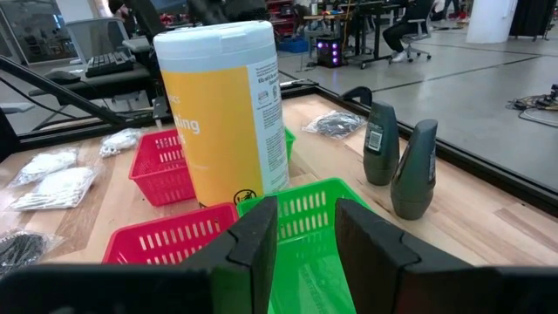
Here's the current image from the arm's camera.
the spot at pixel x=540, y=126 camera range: 243.9 centimeters
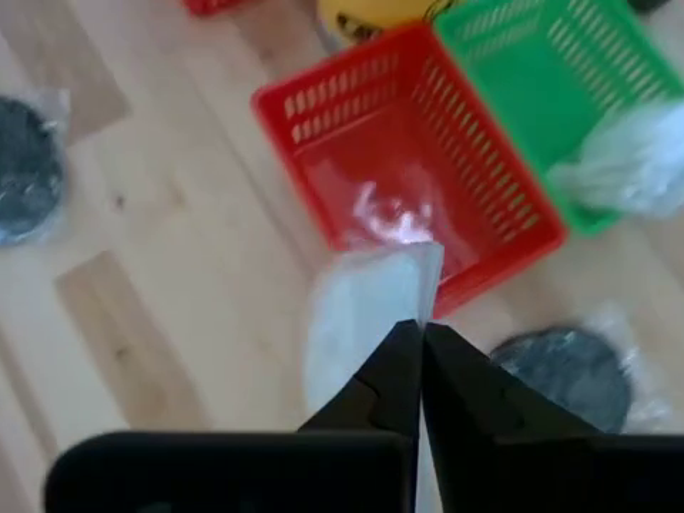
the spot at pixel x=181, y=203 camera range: 29.7 centimeters
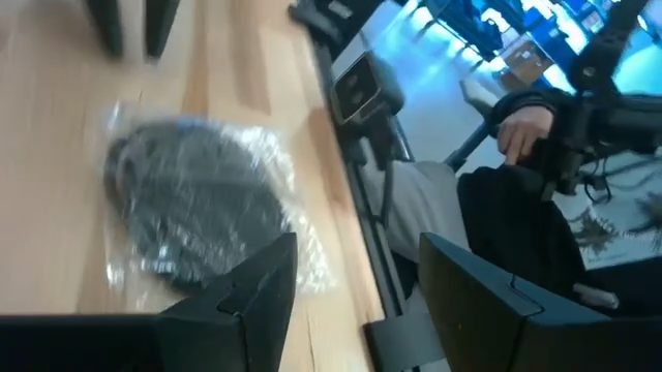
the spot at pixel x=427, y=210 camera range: 66.9 centimeters
